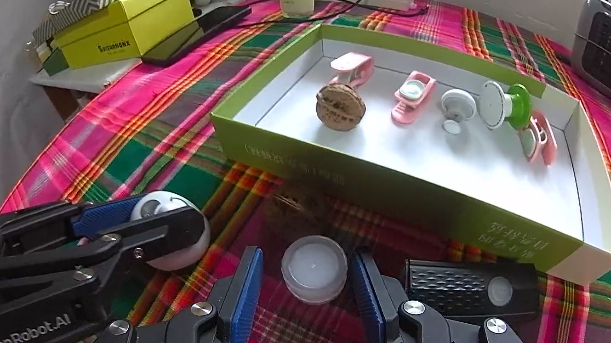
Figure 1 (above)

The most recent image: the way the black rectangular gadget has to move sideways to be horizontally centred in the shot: left.
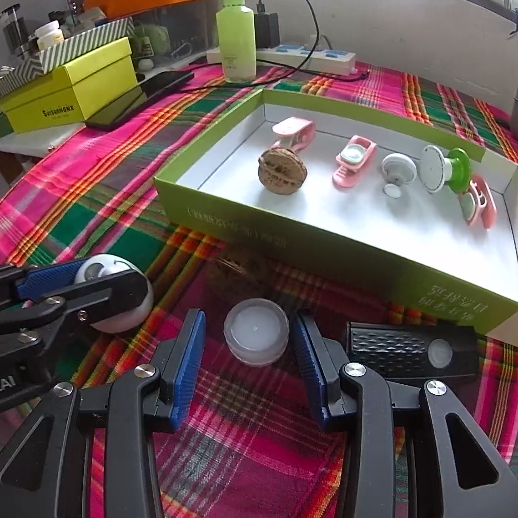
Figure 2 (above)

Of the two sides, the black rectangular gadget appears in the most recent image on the right.
